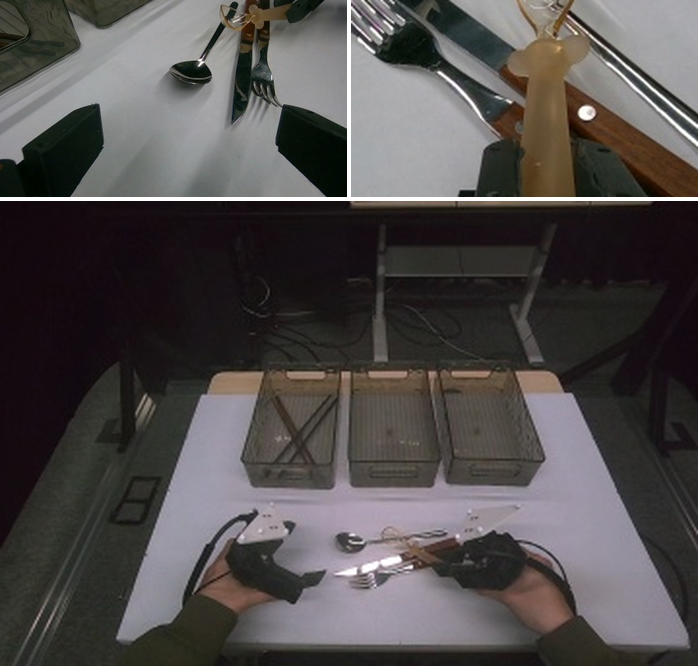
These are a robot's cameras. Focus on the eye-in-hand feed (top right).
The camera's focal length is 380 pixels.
Depth to the knife at (488, 40), please. Roughly is fine. Write numbers in words.

Fifteen centimetres.

the camera and the translucent amber plastic spoon at (548, 89) less than 21 centimetres apart? Reply YES or NO.

YES.

Quick one: depth of the spot at (695, 151)? Roughly is fine. Write numbers in words.

Thirteen centimetres.

Find the distance between the knife at (488, 40) and the translucent amber plastic spoon at (548, 89). Roughly is fine. Write numbers in words.

Seven centimetres.

